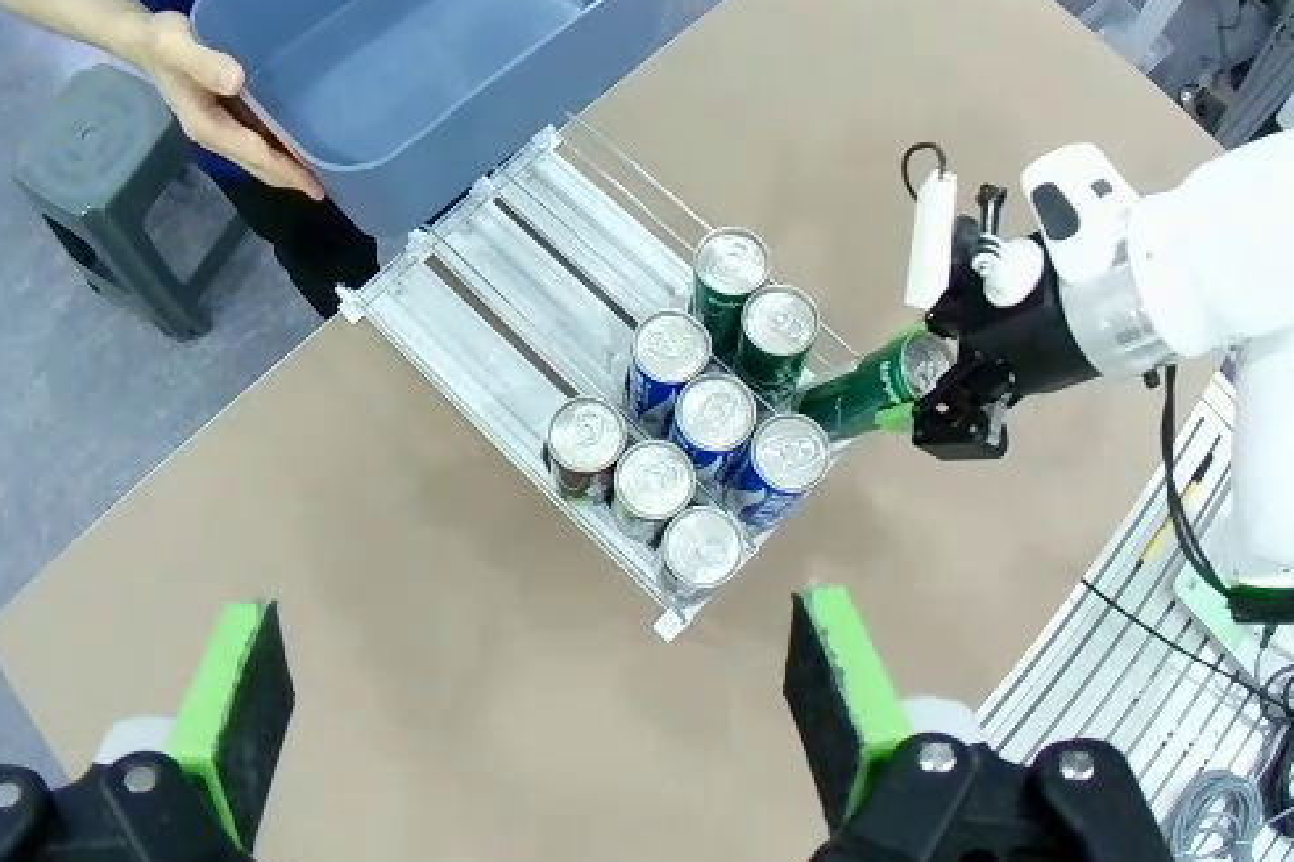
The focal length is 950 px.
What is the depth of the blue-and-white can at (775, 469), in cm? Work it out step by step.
Physical size: about 4.7 cm
Endpoints: (751, 445), (803, 498)
Size in the image = sqrt((803 - 751)^2 + (498 - 445)^2) = 74 px
Depth = focal length * physical size / size in the image = 950 * 4.7 / 74 = 60.3 cm
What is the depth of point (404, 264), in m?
0.789
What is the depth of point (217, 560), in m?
0.714
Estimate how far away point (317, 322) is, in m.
1.770
